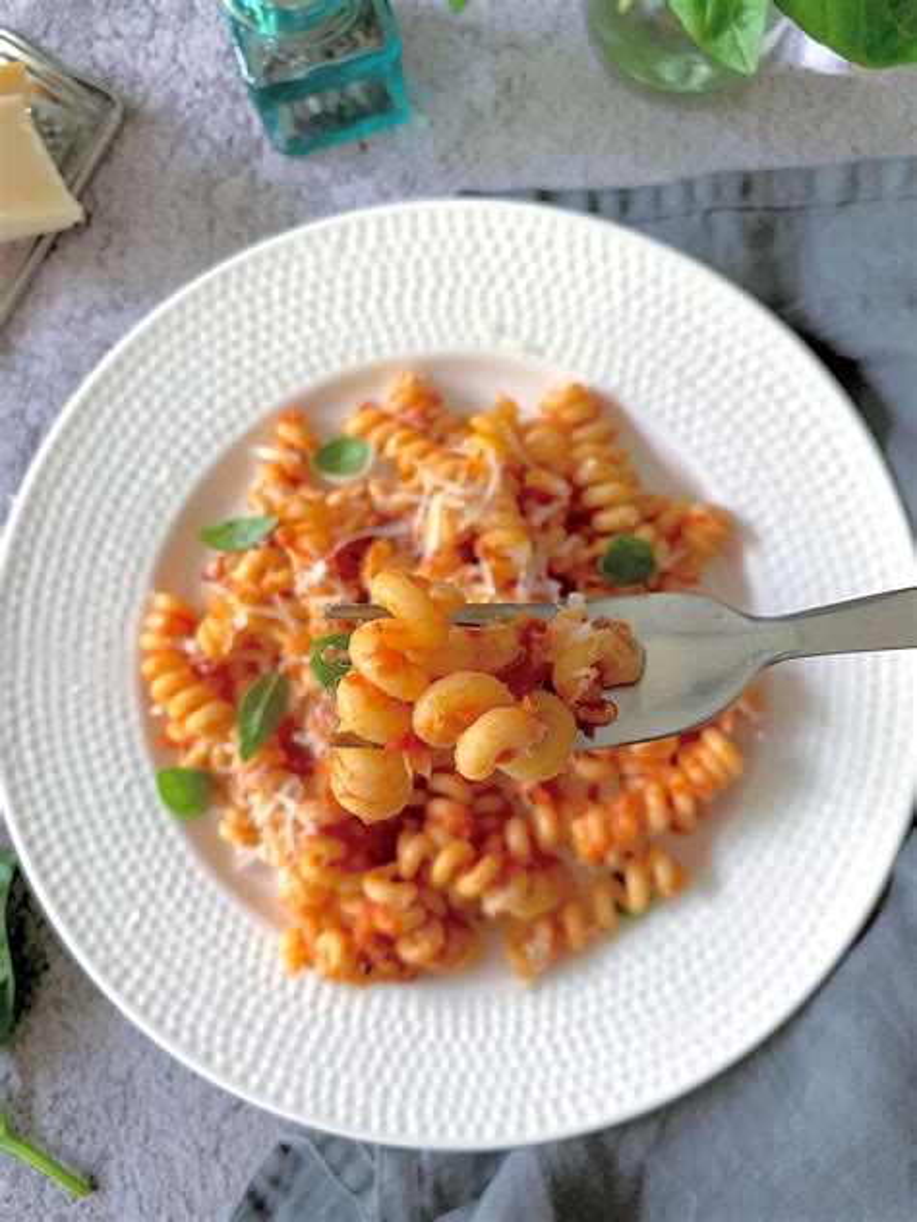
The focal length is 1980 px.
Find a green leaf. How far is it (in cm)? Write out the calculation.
Position in the image: (262, 712)
Edge pixels: (242, 758), (279, 675)
Span in pixels = √((279 − 242)² + (758 − 675)²) = 91 px
True span ≈ 2.7 cm
Depth = focal length × true span ÷ span in pixels = 1980 × 2.7 ÷ 91 = 58.7 cm
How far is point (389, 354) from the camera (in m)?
0.607
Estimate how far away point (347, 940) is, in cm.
58.4
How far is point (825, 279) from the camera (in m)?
0.600
